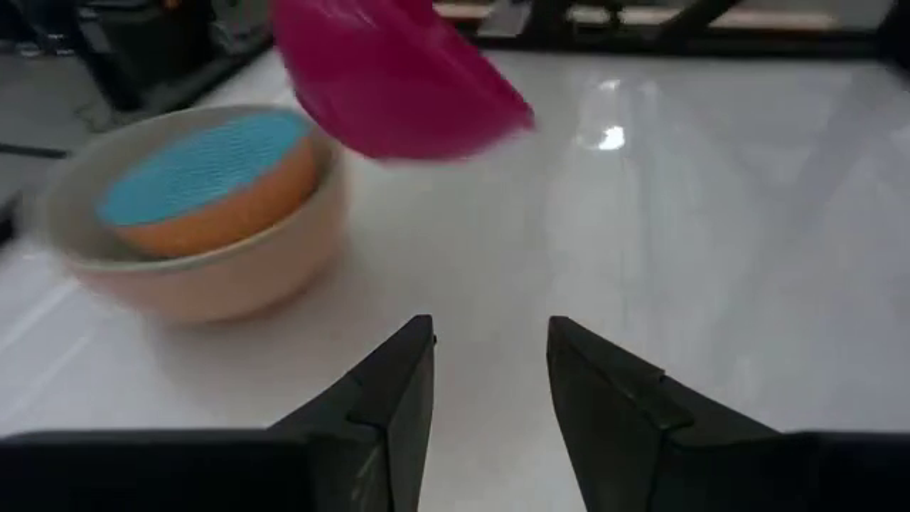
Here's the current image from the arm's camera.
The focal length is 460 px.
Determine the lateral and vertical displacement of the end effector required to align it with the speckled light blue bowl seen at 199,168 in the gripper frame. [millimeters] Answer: left by 160 and up by 15
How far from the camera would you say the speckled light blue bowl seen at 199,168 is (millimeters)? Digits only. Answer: 264
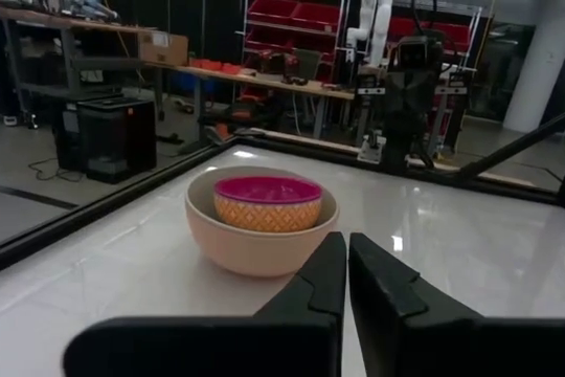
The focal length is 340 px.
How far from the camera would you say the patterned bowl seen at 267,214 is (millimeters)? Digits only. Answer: 342
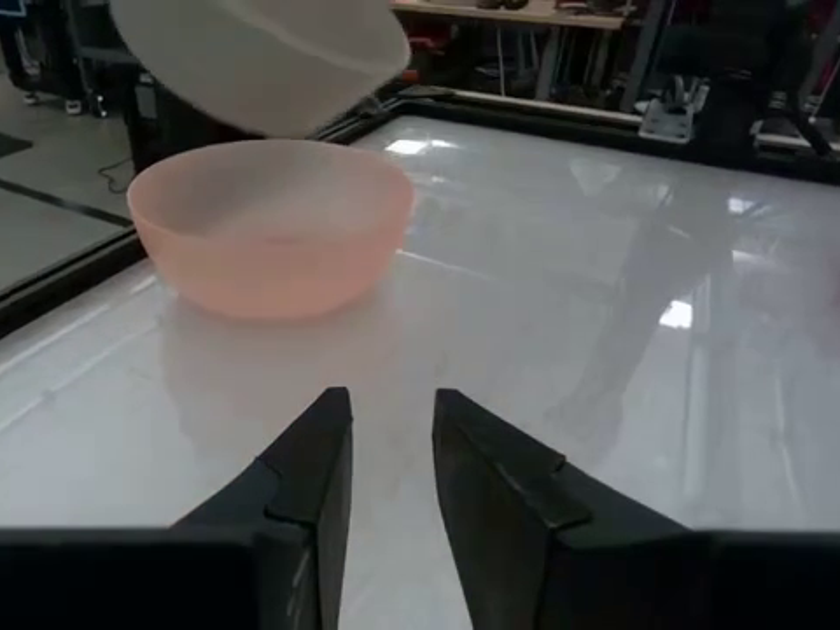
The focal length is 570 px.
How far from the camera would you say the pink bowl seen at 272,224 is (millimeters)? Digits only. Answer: 428
